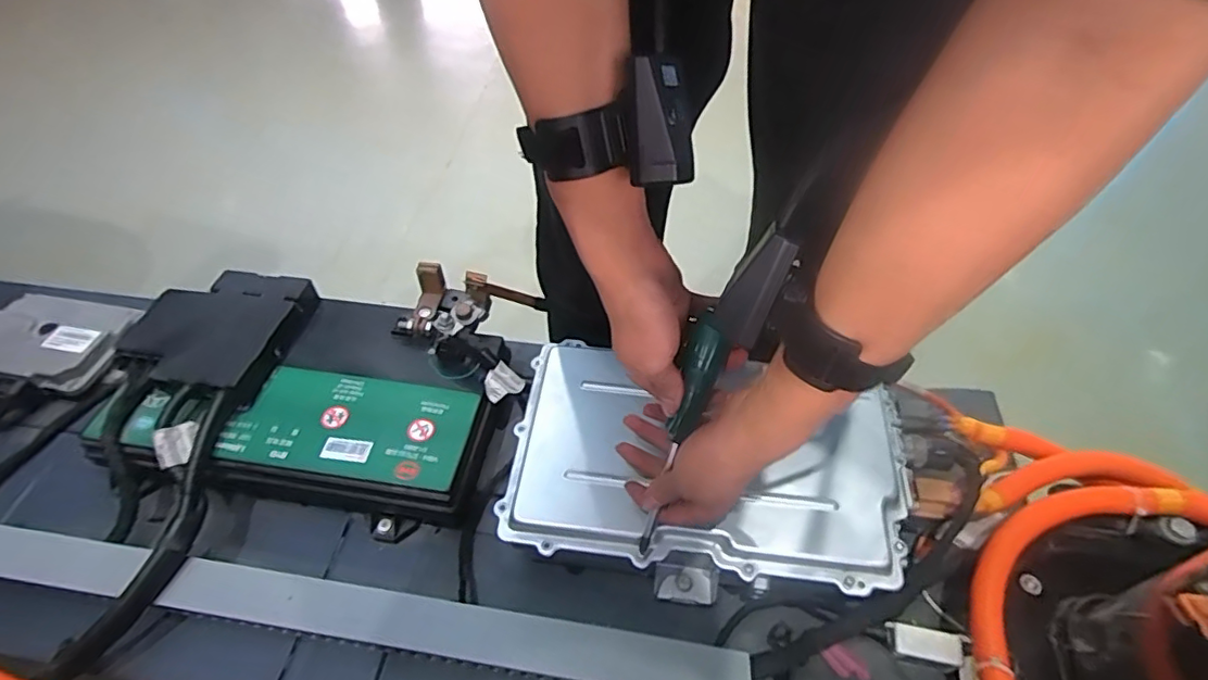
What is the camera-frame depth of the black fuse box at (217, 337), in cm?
61.6
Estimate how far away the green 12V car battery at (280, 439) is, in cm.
57.5
